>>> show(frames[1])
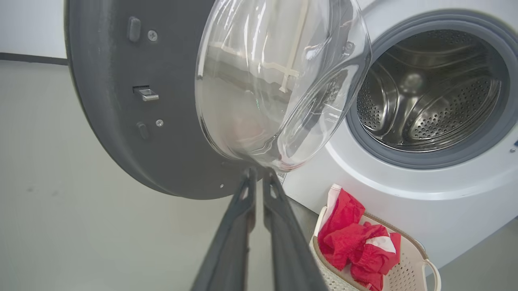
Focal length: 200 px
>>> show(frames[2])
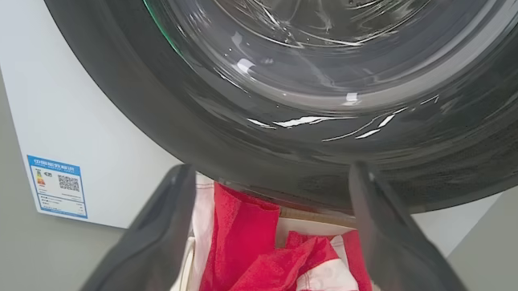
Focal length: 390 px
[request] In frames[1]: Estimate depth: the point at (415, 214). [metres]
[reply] about 0.503 metres
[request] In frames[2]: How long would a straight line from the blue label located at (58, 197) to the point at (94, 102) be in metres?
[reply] about 0.169 metres
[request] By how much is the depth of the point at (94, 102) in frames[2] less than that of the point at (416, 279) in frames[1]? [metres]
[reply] 0.081 metres
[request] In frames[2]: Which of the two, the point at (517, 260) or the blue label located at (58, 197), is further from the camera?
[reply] the point at (517, 260)
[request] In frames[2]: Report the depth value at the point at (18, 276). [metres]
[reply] about 0.481 metres
